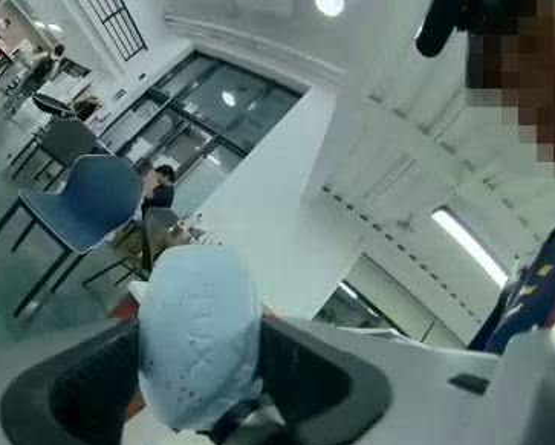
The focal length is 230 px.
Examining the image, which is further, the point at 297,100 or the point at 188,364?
the point at 297,100

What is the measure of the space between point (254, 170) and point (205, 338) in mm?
3816

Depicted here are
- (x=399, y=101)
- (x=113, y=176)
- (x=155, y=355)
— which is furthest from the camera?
(x=399, y=101)

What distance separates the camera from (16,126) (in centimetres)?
182.8

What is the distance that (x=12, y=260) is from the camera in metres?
0.668

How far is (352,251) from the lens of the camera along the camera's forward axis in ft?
11.805

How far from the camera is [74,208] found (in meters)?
0.872

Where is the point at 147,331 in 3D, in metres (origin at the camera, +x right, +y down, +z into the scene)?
(-0.049, 0.045, 0.078)

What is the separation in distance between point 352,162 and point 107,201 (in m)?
2.583

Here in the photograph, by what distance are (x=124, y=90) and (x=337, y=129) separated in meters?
4.952

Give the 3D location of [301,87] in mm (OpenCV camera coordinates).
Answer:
(636, -2749, 4512)

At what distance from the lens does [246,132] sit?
4.407 metres

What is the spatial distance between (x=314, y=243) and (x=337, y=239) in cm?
36.0

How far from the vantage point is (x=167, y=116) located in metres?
4.306

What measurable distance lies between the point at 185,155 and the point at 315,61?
10.418 feet

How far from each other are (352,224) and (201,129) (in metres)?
3.345

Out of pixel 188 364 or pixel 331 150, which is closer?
pixel 188 364

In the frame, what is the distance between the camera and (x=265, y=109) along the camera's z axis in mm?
4598

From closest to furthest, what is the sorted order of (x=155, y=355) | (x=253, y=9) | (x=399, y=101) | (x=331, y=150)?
(x=155, y=355) < (x=399, y=101) < (x=331, y=150) < (x=253, y=9)

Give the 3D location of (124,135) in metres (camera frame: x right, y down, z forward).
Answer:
(-3.251, -1.953, 4.078)

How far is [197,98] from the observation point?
453.6 cm

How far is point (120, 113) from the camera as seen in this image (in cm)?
411.3

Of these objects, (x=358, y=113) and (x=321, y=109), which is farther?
(x=321, y=109)
